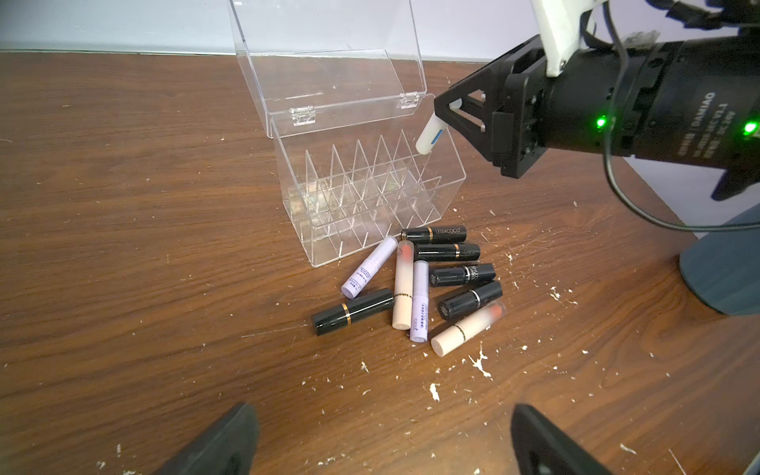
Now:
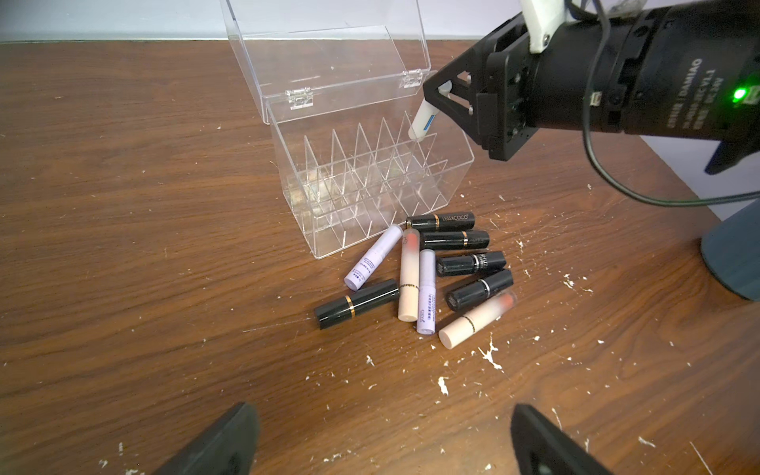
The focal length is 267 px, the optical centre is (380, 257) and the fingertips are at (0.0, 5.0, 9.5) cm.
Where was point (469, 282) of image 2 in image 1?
[461, 293]
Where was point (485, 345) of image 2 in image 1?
[475, 353]
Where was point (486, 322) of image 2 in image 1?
[476, 331]
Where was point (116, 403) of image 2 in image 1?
[115, 405]
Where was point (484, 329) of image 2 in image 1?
[474, 338]
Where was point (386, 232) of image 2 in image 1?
[381, 243]
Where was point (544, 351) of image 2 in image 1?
[531, 360]
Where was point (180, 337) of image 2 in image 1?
[180, 341]
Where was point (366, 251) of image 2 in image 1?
[363, 261]
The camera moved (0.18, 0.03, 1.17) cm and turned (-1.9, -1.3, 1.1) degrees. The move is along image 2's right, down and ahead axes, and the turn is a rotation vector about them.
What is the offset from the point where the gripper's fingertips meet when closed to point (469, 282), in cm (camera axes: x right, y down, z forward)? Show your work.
Match in image 1: (461, 293)
Lens distortion: small
Without the rotation = (461, 293) rotated by (1.9, 1.3, -1.1) degrees = (468, 283)
Shift in x = 468 - 469 = -1 px, too small to triangulate
Depth by eye ~ 28.0 cm
Right of the camera = (x - centre x) * depth / focal length = (469 - 380) * 28.0 / 267 = 9.3 cm
Down from the camera = (y - centre y) * depth / focal length = (282 - 257) * 28.0 / 267 = 2.6 cm
From the fingertips = (right, down, depth) - fingertips = (9.3, 2.6, 28.0) - (0.0, 5.0, 9.5) = (9.3, -2.4, 18.5) cm
Is that point where the fingertips would close? no
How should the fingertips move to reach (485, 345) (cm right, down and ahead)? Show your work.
Match in image 1: (475, 353)
Lens distortion: small
Without the rotation = (475, 353) rotated by (1.9, 1.3, -1.1) degrees = (483, 342)
Shift in y = 342 - 345 = -3 px, too small to triangulate
Depth by eye ~ 26.8 cm
Right of the camera ~ 10.5 cm
Down from the camera ~ 8.2 cm
From the fingertips = (right, down, depth) - fingertips = (10.5, 8.2, 26.8) - (0.0, 5.0, 9.5) = (10.5, 3.2, 17.3) cm
Is that point where the fingertips would close? no
